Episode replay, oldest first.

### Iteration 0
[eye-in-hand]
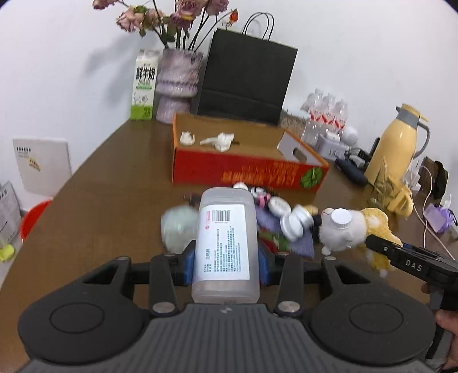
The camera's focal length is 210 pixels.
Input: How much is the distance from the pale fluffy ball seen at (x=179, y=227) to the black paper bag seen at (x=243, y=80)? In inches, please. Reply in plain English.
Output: The pale fluffy ball seen at (x=179, y=227) and the black paper bag seen at (x=243, y=80) are 20.3 in apart.
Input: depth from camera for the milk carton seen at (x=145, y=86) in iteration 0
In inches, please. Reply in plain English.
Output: The milk carton seen at (x=145, y=86) in iteration 0 sits 22.3 in from the camera.
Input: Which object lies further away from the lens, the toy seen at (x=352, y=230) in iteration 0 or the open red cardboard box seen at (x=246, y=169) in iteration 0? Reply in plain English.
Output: Comparing the toy seen at (x=352, y=230) in iteration 0 with the open red cardboard box seen at (x=246, y=169) in iteration 0, the object at greater depth is the open red cardboard box.

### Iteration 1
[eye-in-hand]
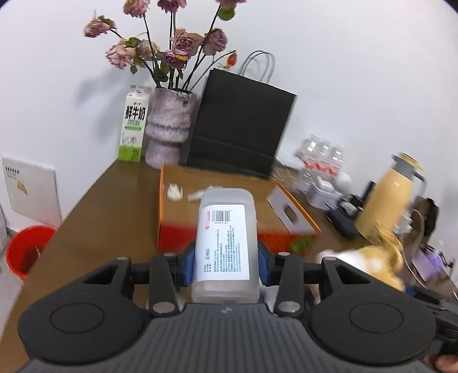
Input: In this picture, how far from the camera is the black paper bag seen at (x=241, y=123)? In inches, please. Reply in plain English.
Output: The range from the camera to the black paper bag seen at (x=241, y=123) is 22.8 in.
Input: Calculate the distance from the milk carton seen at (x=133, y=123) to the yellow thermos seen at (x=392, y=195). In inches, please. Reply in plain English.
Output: The Euclidean distance from the milk carton seen at (x=133, y=123) to the yellow thermos seen at (x=392, y=195) measures 32.3 in.
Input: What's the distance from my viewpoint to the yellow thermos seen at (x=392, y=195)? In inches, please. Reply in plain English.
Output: The yellow thermos seen at (x=392, y=195) has a depth from the camera of 20.7 in.
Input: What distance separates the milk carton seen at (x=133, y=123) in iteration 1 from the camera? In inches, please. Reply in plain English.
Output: The milk carton seen at (x=133, y=123) in iteration 1 sits 22.0 in from the camera.
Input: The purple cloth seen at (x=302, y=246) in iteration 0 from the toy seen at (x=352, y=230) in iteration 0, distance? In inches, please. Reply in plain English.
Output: A string stretched from the purple cloth seen at (x=302, y=246) in iteration 0 to the toy seen at (x=352, y=230) in iteration 0 would measure 3.4 in.
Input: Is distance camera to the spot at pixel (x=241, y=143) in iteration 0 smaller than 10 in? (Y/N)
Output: N
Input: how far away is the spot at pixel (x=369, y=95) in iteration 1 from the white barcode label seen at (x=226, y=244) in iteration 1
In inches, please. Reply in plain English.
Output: The spot at pixel (x=369, y=95) in iteration 1 lies at a distance from the white barcode label seen at (x=226, y=244) in iteration 1 of about 34.3 in.
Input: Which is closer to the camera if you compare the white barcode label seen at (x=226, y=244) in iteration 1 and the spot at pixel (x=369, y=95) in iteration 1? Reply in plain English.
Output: Weighing the white barcode label seen at (x=226, y=244) in iteration 1 against the spot at pixel (x=369, y=95) in iteration 1 for camera distance, the nearer is the white barcode label seen at (x=226, y=244) in iteration 1.
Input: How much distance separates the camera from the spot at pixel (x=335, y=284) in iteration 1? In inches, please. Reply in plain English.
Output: The distance from the camera to the spot at pixel (x=335, y=284) in iteration 1 comes out to 2.7 in.
